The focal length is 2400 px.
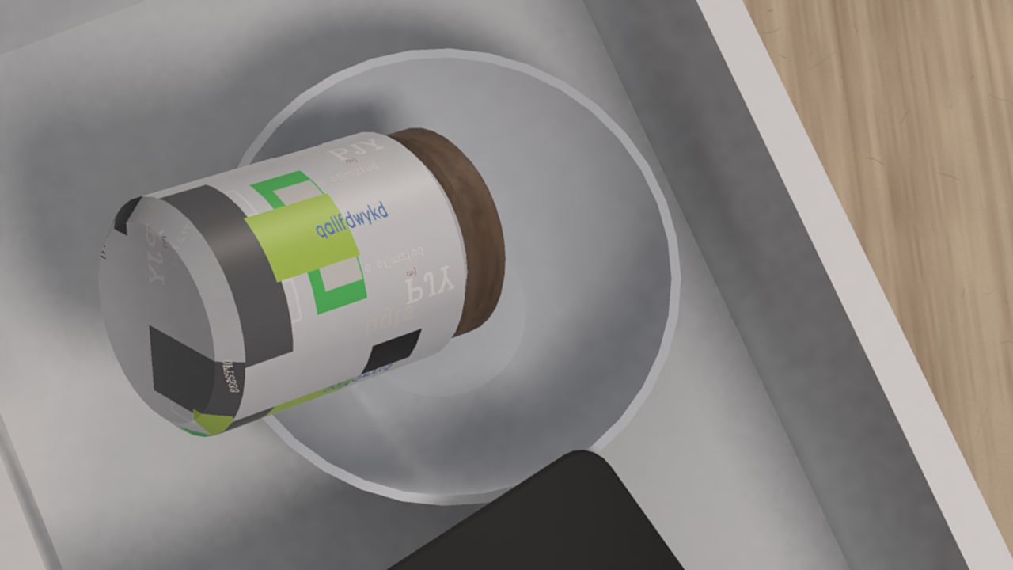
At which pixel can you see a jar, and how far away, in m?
(298,275), 0.672 m

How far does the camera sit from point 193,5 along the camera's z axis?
81.8 cm

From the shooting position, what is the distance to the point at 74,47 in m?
0.811

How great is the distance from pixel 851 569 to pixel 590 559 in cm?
11.4

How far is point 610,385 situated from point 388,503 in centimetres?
8.3

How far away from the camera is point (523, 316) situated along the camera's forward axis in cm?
79.7

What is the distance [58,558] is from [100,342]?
0.235ft

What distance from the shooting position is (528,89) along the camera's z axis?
77.2cm

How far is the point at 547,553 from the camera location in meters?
0.711

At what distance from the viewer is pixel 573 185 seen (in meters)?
0.789

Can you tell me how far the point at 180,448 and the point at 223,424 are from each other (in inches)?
4.11

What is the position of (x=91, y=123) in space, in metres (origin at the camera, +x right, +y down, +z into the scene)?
(-0.139, -0.054, 0.805)

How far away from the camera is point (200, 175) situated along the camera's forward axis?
2.636ft

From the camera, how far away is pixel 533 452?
76.3cm

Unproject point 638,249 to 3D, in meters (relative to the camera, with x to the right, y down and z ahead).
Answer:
(0.042, -0.011, 0.773)

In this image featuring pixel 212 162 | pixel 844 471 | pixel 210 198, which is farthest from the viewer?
pixel 212 162

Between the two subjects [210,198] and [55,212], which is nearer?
[210,198]
